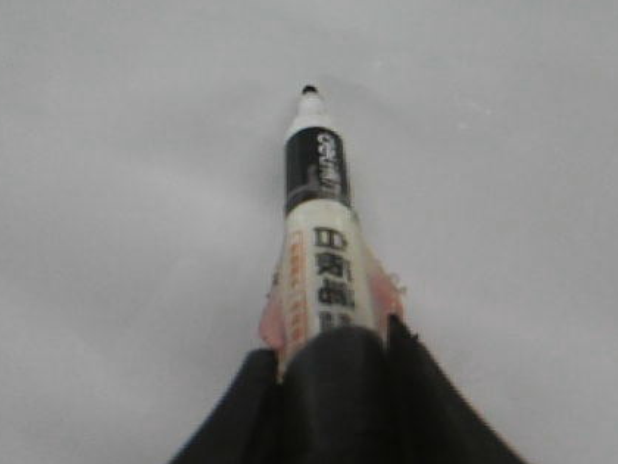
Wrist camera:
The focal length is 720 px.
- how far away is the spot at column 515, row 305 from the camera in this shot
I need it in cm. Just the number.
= 21
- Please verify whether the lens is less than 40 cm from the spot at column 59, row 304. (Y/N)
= Y
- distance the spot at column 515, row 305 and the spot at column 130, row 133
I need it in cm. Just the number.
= 14
